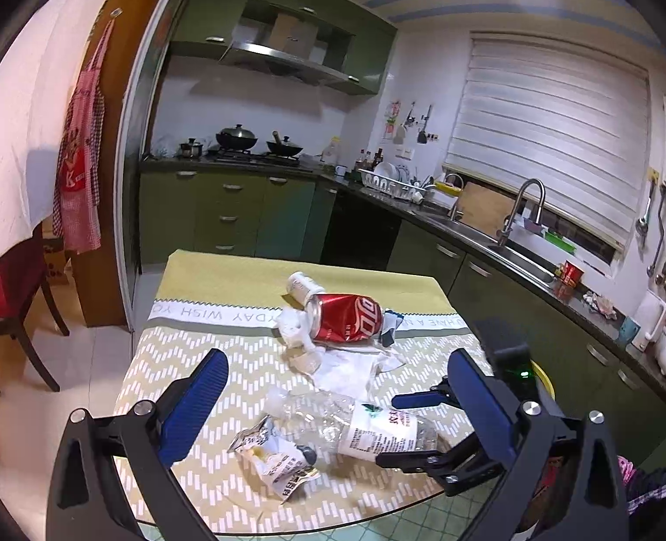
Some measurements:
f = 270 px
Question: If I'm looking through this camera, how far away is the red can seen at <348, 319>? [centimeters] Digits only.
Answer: 39

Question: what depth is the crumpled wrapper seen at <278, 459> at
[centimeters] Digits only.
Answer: 19

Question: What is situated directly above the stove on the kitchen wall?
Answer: A range hood

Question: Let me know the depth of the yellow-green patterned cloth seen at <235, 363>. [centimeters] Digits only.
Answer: 32

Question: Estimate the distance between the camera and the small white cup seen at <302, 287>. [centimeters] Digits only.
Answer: 46

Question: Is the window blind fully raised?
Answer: No, it is lowered.

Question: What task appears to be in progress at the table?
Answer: Clearing rubbish from the table

